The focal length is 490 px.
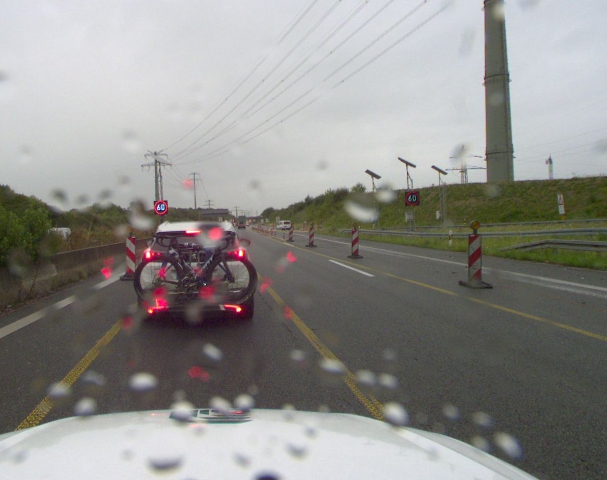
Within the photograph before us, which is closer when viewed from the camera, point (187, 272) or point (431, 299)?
point (187, 272)

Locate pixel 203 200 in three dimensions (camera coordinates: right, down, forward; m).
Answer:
(-1.38, -0.53, 6.51)

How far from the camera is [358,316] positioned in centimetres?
816

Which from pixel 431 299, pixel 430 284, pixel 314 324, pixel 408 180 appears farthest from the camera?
pixel 408 180

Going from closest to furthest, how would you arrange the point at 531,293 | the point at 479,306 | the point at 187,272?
the point at 187,272
the point at 479,306
the point at 531,293

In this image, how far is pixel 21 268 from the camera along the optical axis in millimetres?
9350

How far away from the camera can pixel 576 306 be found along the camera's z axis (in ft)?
31.4

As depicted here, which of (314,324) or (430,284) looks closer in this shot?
(314,324)

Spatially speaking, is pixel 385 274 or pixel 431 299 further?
pixel 385 274

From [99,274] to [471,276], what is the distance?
1009 centimetres

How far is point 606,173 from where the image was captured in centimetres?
6369

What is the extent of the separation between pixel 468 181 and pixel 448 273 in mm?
62841

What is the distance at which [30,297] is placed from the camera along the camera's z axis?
9256mm

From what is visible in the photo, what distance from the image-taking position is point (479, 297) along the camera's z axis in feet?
33.6

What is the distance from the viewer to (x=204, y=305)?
21.1 feet

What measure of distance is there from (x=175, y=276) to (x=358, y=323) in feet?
9.09

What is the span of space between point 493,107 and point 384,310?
8235 centimetres

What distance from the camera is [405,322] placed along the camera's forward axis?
25.7 feet

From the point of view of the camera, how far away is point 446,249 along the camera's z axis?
88.2 ft

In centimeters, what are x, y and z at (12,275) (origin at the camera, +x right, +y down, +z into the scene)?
(-584, 73, 895)

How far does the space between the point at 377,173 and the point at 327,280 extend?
121ft

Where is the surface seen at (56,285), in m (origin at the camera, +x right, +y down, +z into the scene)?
(-5.88, 1.08, 10.82)

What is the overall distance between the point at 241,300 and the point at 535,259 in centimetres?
1557
